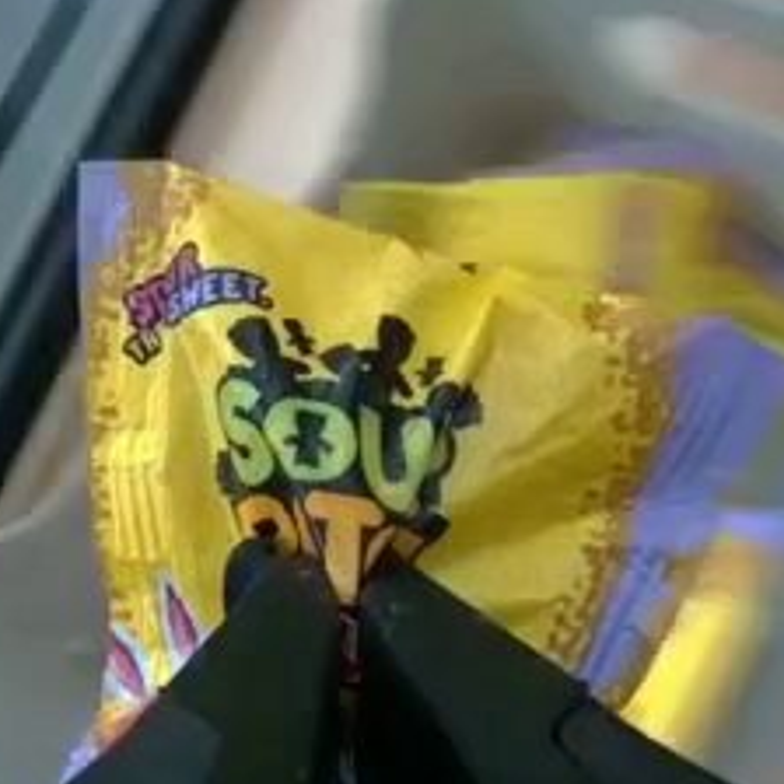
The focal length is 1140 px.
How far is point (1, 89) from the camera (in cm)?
186.7
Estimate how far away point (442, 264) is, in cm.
12.1
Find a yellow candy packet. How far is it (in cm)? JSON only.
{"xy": [379, 404], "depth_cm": 11.2}
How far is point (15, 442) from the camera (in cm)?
31.7
